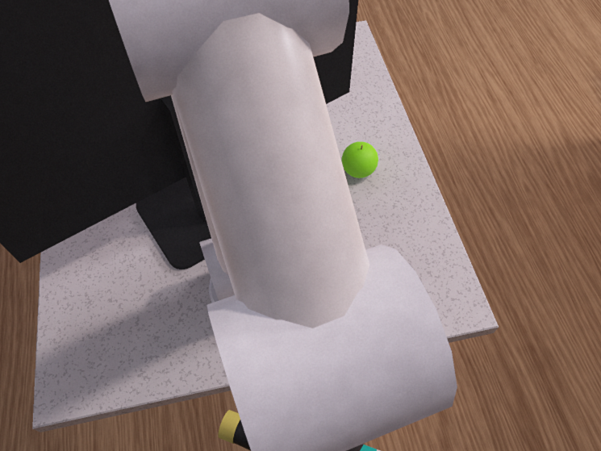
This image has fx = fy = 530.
### Find the depth of the spot at x=307, y=3.
Approximately 248 mm

### How far does the spot at x=325, y=391 lie from the point of view of this shot?
Approximately 250 mm

### So how far away from us is the spot at x=131, y=149 in this picture?
Approximately 706 mm

### I'd like the distance from the camera to the spot at x=561, y=60.
Approximately 2037 mm

### how far away is the spot at x=561, y=60 from the spot at x=60, y=244
Approximately 1936 mm

